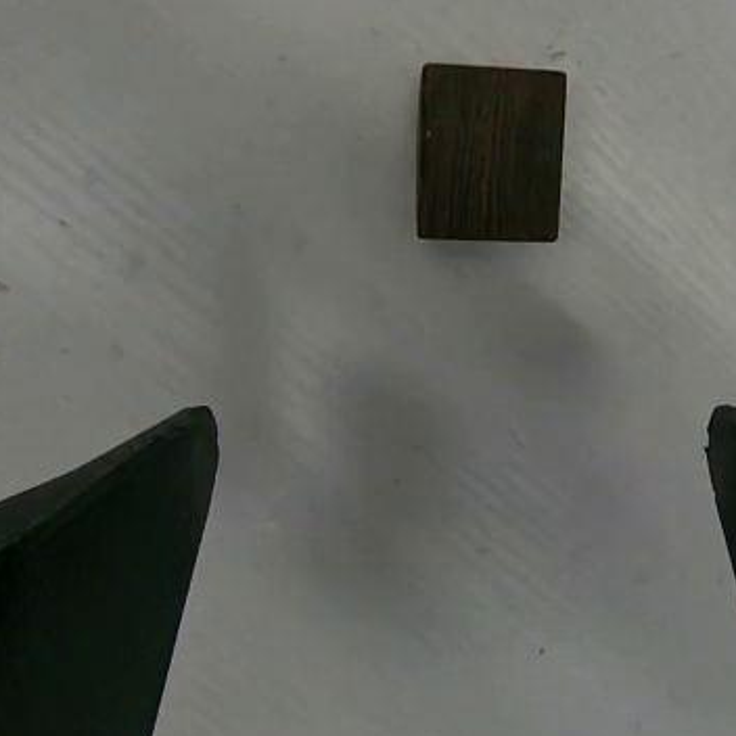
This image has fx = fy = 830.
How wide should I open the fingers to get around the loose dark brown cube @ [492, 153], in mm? The loose dark brown cube @ [492, 153] has a width of 30 millimetres.
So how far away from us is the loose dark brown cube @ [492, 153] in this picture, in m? The depth of the loose dark brown cube @ [492, 153] is 0.167 metres.
